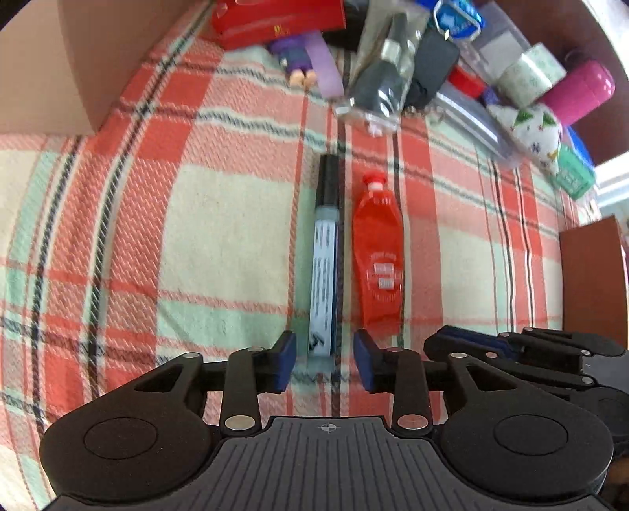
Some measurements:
1. As seen in the photo, which lies farther from the camera: the purple doll @ 298,59 or the patterned pouch @ 530,125?
patterned pouch
2. Give the depth of the red box @ 274,19 relative to the camera. [cm] A rough figure will do. Leave out the unit.
16
3. ok so the black cap @ 328,181 and the plaid cloth @ 196,219, which one is further away from the camera in this shot
black cap
4. How far does the spot at 249,144 lie from the point of view of this shot? [cm] A rough figure will do. Leave out the unit.
18
5. Work out how far the red tube @ 378,256 is from the camera's viewpoint. [cm] A rough figure will do. Leave out the unit.
19
6. Which one is closer to the lens, the spot at 299,343 or the tape roll @ 527,70, in this image?
spot at 299,343
7. The spot at 308,88 is how far from the camera? [cm] A rough figure will do. Leave out the unit.
21
8. For this image, is the spot at 336,427 less than 11 centimetres away from the camera?
Yes.
